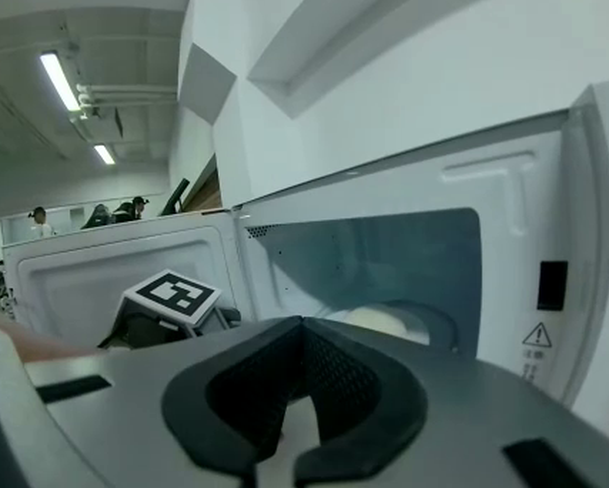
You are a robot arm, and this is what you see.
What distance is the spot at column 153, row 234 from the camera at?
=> The spot at column 153, row 234 lies at roughly 25.0 cm from the camera.
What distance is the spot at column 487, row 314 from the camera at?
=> The spot at column 487, row 314 lies at roughly 8.7 cm from the camera.
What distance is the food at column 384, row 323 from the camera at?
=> The food at column 384, row 323 lies at roughly 24.7 cm from the camera.
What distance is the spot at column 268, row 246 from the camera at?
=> The spot at column 268, row 246 lies at roughly 33.5 cm from the camera.
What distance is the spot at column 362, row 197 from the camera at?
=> The spot at column 362, row 197 lies at roughly 12.9 cm from the camera.
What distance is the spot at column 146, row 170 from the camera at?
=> The spot at column 146, row 170 lies at roughly 435.1 cm from the camera.
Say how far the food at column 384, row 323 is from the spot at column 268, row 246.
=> The actual distance between the food at column 384, row 323 and the spot at column 268, row 246 is close to 19.8 cm.
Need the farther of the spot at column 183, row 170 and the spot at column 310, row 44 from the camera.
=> Between the spot at column 183, row 170 and the spot at column 310, row 44, the object deeper in the scene is the spot at column 183, row 170.
